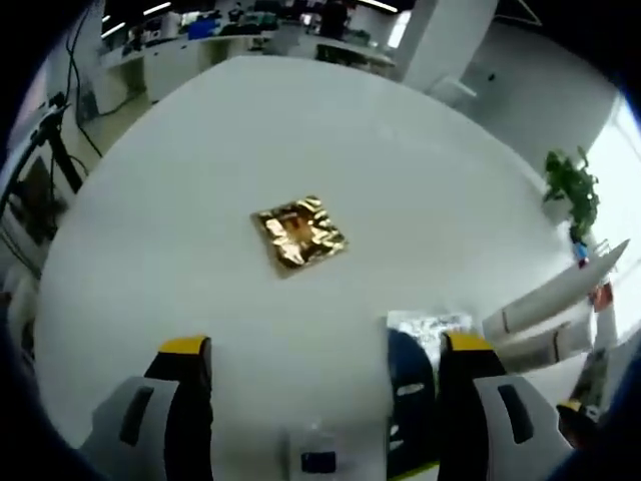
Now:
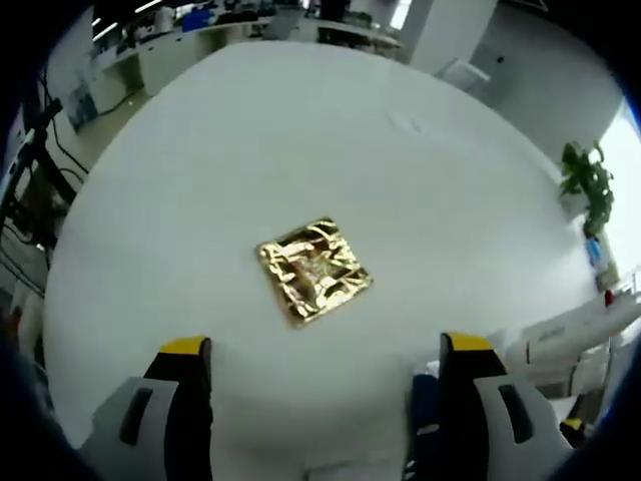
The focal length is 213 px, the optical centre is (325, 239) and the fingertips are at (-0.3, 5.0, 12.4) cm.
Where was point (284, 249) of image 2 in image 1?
[277, 215]
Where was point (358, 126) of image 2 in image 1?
[345, 132]
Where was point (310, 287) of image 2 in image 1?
[297, 245]
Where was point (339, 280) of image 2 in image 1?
[321, 241]
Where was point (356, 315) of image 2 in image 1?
[334, 270]
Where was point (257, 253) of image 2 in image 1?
[253, 218]
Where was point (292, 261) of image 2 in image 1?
[282, 224]
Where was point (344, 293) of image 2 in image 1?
[324, 251]
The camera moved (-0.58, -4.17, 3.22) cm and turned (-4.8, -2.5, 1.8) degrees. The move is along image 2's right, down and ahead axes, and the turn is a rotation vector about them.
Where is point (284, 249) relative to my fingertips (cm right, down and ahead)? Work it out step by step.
In image 1: (277, 215)
Lens distortion: small
Without the rotation = (277, 215) rotated by (4.8, 2.5, -1.8) degrees = (285, 198)
Parallax in y = 198 − 249 = -51 px
Pixels from centre = 198 − 239 = -41 px
Depth = (focal length × move down − pixels from centre × move ahead) / parallax = (213 × (-4.17) − (-41) × 3.22) / (-51) = (-888.21 − (-132.02)) / (-51) = -756.19 / (-51) = 14.8 cm
Right of the camera = (x − centre x) × depth / focal length = (284 − 325) × 14.8 / 213 = -2.8 cm
Down from the camera = (y − centre y) × depth / focal length = (249 − 239) × 14.8 / 213 = 0.7 cm
From the fingertips = (right, down, depth) − fingertips = (-2.8, 0.7, 14.8) − (-0.3, 5.0, 12.4) = (-2.5, -4.3, 2.4) cm
Would the fingertips close on that exact spot? no
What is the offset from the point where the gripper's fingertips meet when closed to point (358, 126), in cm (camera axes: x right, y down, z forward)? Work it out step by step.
In image 1: (345, 132)
Lens distortion: large, but it has little effect on this depth
Without the rotation = (345, 132) rotated by (4.8, 2.5, -1.8) degrees = (352, 107)
Parallax in y = 107 − 126 = -19 px
Pixels from centre = 107 − 239 = -132 px
Depth = (focal length × move down − pixels from centre × move ahead) / parallax = (213 × (-4.17) − (-132) × 3.22) / (-19) = (-888.21 − (-425.04)) / (-19) = -463.17 / (-19) = 24.4 cm
Right of the camera ≈ 4.2 cm
Down from the camera ≈ -14.4 cm
From the fingertips = (right, down, depth) − fingertips = (4.2, -14.4, 24.4) − (-0.3, 5.0, 12.4) = (4.5, -19.4, 12.0) cm
Would the fingertips close on that exact spot? no
